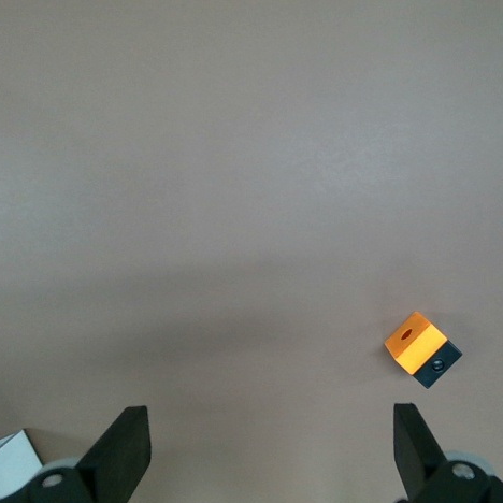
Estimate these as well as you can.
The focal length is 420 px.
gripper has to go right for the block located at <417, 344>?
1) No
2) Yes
2
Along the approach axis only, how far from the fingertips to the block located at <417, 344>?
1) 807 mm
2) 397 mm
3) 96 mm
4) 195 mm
2
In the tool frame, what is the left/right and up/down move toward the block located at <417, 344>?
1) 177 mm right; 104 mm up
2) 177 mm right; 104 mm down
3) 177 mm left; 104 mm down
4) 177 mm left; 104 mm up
2
